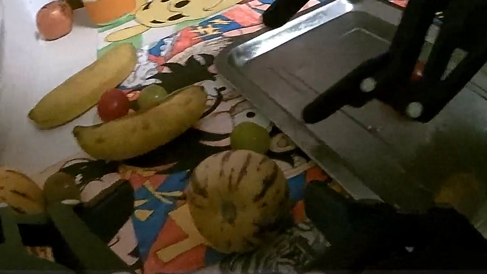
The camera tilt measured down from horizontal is 45°.
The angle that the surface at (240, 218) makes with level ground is 48°.
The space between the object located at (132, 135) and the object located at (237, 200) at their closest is 7.4 centimeters.
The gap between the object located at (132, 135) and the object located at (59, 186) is 2.5 centimeters.
